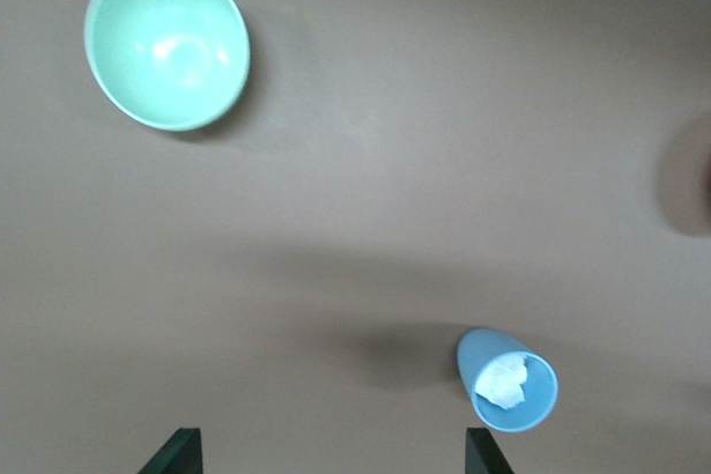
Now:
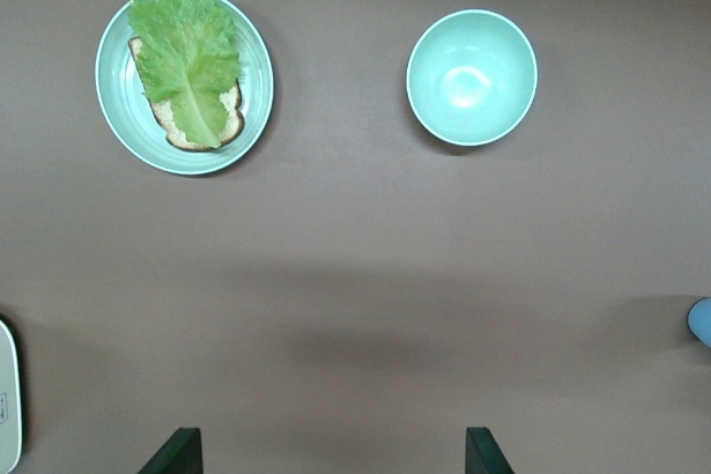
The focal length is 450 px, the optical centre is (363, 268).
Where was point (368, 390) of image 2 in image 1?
[87, 410]
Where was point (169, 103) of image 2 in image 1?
out of view
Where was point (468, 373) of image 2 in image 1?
[206, 398]
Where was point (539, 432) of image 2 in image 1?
[290, 467]
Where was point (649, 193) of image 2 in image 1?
[411, 205]
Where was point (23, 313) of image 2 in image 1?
out of view
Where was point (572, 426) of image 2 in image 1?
[328, 461]
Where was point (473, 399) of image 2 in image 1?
[212, 427]
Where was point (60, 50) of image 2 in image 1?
out of view
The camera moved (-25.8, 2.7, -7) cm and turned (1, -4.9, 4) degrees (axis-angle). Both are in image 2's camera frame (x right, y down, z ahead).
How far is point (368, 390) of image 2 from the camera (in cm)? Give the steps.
In image 1: (87, 410)
Lens distortion: small
Without the rotation = (87, 410) rotated by (-1, 4.9, -4) degrees = (146, 429)
Disparity in x = 146 - 368 = -222 px
Pixels from centre = 146 - 363 = -217 px
Depth = (focal length * move right - pixels from centre * move ahead) / disparity = (450 * (-25.8) - (-217) * (-7)) / (-222) = (-11610 - 1519) / (-222) = -13129 / (-222) = 59.1 cm
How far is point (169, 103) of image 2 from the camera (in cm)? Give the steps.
In image 1: out of view, so can't triangulate
Depth ~ 50.3 cm
